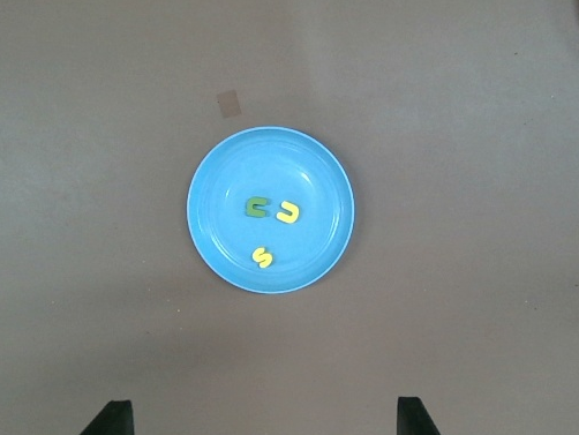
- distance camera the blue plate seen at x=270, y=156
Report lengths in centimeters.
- The blue plate seen at x=270, y=156 sits about 54 cm away.
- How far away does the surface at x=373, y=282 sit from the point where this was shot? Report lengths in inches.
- That's 22 in.
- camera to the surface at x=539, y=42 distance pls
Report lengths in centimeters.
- 53 cm.
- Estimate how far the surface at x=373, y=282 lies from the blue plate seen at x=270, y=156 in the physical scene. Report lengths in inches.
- Estimated: 8 in.
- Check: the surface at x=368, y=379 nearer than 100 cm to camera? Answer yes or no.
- Yes
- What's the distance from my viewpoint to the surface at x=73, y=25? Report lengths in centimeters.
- 54 cm from the camera.
